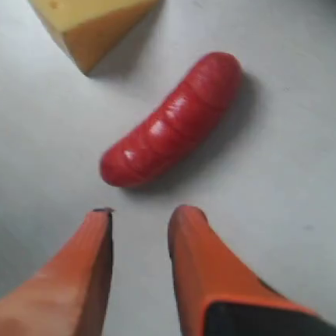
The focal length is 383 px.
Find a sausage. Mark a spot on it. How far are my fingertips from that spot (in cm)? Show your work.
Where the fingertips would meet: pixel (143, 236), depth: about 12.0 cm
Sausage: pixel (174, 118), depth: about 18.6 cm
Ahead = object depth - fingertip depth = 18.6 - 12.0 = 6.6 cm
Right of the fingertips: about 1.5 cm
Down from the fingertips: about -3.9 cm
Total distance = sqrt(ahead^2 + right^2 + down^2) = sqrt(6.6^2 + 1.5^2 + (-3.9)^2) = 7.8 cm
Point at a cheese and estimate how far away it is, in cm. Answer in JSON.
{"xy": [93, 9], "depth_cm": 19.9}
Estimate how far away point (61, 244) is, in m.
0.229
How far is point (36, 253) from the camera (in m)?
0.234
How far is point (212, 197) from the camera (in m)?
0.204
